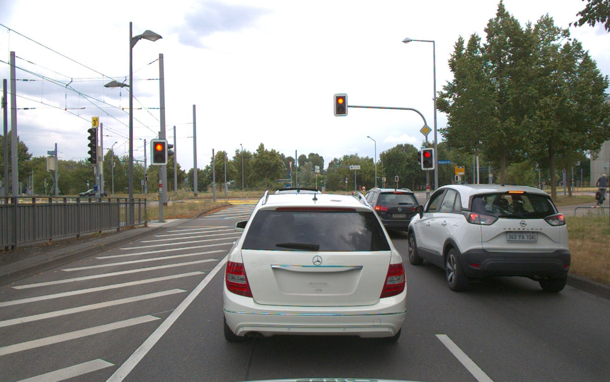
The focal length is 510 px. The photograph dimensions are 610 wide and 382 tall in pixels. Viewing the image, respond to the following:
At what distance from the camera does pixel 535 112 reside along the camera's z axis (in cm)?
3036

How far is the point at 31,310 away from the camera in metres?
6.28

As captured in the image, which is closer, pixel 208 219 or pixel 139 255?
pixel 139 255

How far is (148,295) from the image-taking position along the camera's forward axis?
287 inches

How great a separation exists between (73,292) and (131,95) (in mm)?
10685

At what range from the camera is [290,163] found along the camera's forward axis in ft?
143

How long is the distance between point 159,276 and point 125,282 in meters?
0.68

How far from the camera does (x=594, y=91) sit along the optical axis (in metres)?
38.3

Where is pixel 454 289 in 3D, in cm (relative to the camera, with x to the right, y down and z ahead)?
(221, 147, 781)

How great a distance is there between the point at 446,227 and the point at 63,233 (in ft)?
27.2

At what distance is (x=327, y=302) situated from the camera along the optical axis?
425 cm

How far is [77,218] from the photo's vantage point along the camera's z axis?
40.1 ft

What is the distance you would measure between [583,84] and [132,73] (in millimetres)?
31678

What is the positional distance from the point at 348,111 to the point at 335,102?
2.41 ft

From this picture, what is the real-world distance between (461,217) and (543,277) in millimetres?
1438

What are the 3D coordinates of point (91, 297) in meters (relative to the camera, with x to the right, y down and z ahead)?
(-2.99, 1.43, 7.02)

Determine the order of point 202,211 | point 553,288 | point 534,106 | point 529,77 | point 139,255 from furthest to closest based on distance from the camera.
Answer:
point 529,77 > point 534,106 > point 202,211 > point 139,255 > point 553,288

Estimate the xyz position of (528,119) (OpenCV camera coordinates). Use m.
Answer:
(12.43, -3.69, 29.17)

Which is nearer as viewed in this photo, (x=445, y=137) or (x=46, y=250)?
(x=46, y=250)

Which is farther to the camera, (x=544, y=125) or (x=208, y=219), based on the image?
(x=544, y=125)

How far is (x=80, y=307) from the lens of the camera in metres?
6.51

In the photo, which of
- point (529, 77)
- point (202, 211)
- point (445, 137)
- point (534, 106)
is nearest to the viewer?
point (202, 211)

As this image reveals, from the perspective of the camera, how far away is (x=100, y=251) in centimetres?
1161
